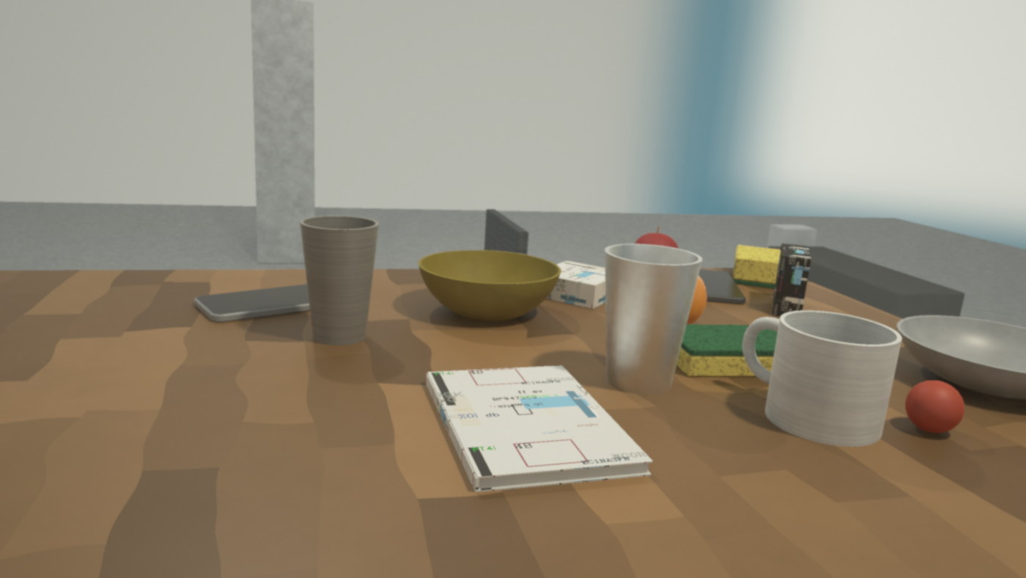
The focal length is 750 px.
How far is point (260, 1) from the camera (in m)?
3.239
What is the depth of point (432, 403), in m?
0.569
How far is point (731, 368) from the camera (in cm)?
66.1
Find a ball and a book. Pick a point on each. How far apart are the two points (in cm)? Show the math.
Ball: at (934, 406), depth ≈ 55.7 cm
Book: at (531, 428), depth ≈ 51.5 cm
Offset across the image ≈ 30.1 cm
Depth offset = 55.7 - 51.5 = 4.2 cm
Straight-line distance = √(offset across the image² + depth offset²) = √(30.1² + 4.2²) = 30.4 cm
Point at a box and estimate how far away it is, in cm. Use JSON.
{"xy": [791, 279], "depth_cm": 85.2}
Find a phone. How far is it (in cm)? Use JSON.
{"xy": [254, 303], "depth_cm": 76.1}
